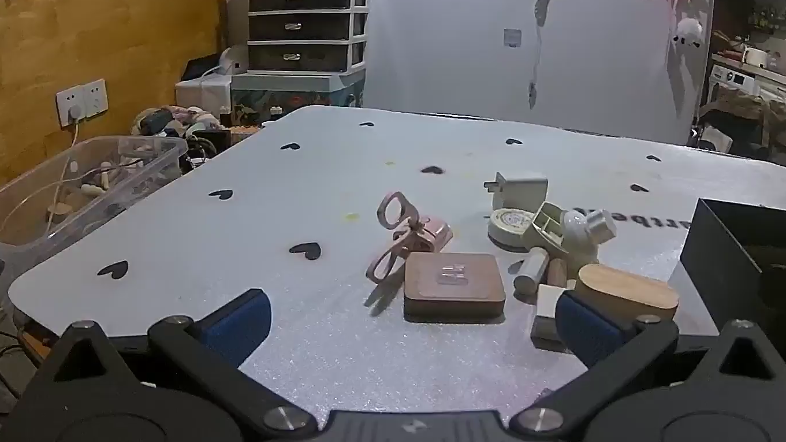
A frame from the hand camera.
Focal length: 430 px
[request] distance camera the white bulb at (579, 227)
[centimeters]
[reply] 36.1
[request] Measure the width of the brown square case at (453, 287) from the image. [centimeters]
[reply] 7.6
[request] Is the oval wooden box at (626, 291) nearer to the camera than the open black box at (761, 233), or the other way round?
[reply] oval wooden box
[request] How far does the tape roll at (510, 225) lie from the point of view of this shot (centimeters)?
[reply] 40.5
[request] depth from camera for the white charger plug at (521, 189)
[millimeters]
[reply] 441
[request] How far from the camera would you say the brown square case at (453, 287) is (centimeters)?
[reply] 31.7
